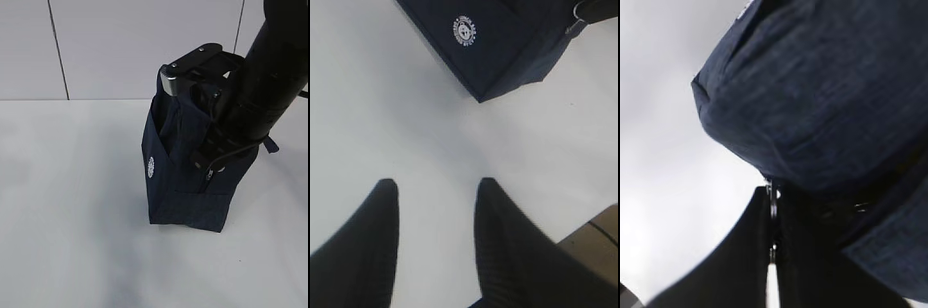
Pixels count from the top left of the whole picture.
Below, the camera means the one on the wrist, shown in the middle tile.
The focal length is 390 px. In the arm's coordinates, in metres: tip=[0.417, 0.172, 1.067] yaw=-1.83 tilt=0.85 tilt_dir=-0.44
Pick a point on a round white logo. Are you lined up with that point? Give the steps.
Round white logo: at (467, 30)
Going straight down, the gripper lands at: (367, 273)
Error right in the image ≈ 0.084 m
Error up in the image ≈ 0.247 m
Image right, in the arm's axes = (cos(yaw), sin(yaw)) = (cos(-1.83), sin(-1.83)) = (-0.256, -0.967)
Image up, in the arm's axes = (-sin(yaw), cos(yaw)) = (0.967, -0.256)
Move = error right × image right + error up × image up = 0.084 × (-0.256, -0.967) + 0.247 × (0.967, -0.256) = (0.217, -0.144) m
Target = tip + move = (0.417, 0.172) + (0.217, -0.144) = (0.634, 0.028) m
Length of the move = √(0.217² + (-0.144)²) = 0.260 m
Lined up (within 0.02 m)? 0.260 ≥ 0.02, so no
